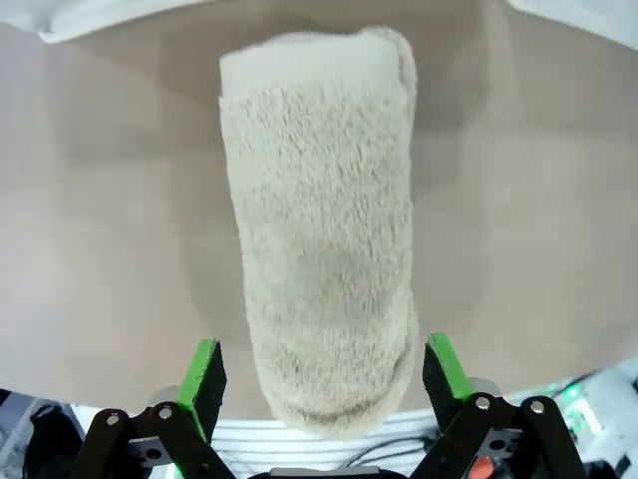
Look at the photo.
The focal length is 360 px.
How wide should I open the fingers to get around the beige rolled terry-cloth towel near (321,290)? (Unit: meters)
I'd put it at 0.080 meters.
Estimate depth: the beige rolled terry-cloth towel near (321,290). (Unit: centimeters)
15.2 centimeters.
